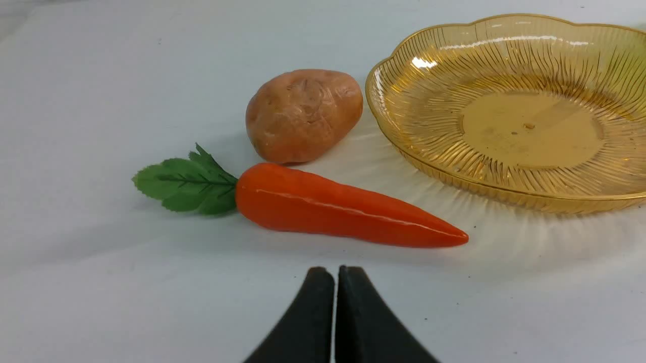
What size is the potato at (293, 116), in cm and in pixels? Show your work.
Physical span: about 8.8 cm
Edges: (246, 119), (361, 112)
Span in pixels = sqrt((361 - 246)^2 + (119 - 112)^2) = 115 px
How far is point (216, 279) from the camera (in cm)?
26.9
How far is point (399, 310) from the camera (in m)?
0.244
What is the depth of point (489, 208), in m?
0.296
